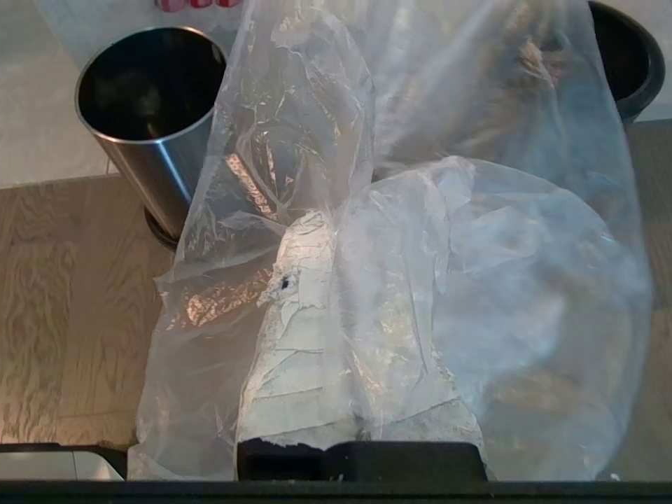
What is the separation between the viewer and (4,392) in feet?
2.187

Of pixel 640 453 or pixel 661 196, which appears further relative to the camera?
pixel 661 196

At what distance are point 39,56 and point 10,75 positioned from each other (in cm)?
7.7

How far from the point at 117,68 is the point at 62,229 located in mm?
354

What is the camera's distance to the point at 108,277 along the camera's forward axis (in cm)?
75.3

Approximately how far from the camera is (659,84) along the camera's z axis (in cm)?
56.3

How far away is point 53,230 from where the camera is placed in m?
0.787

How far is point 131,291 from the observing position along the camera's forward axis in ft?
2.439

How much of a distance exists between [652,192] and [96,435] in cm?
103.7

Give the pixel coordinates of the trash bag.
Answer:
(405, 280)

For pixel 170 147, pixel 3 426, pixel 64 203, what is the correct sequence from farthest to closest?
pixel 64 203
pixel 3 426
pixel 170 147

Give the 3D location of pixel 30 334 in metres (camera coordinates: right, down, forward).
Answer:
(-0.510, 0.139, 0.705)

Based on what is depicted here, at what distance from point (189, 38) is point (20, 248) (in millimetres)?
503

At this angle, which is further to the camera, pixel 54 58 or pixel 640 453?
pixel 54 58

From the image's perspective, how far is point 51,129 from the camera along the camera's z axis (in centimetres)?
88.7

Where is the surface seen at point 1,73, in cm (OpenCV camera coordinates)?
(-75.8, -40.6, 95.2)

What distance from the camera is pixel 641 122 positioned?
0.944 m

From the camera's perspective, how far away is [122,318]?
0.722m
